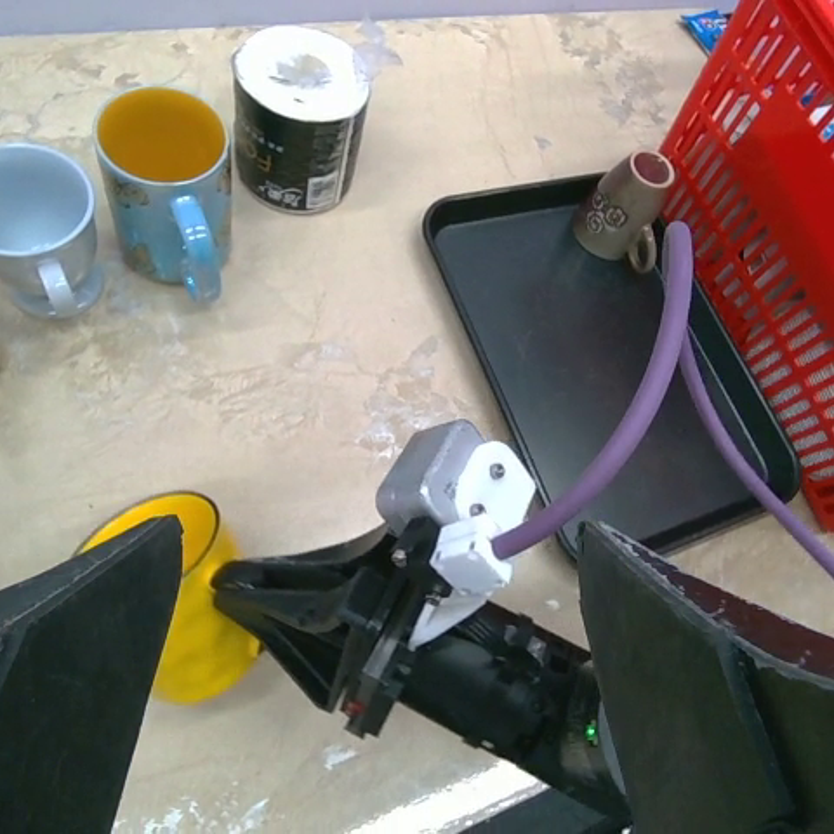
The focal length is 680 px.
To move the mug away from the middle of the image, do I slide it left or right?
left

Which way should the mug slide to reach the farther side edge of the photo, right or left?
right

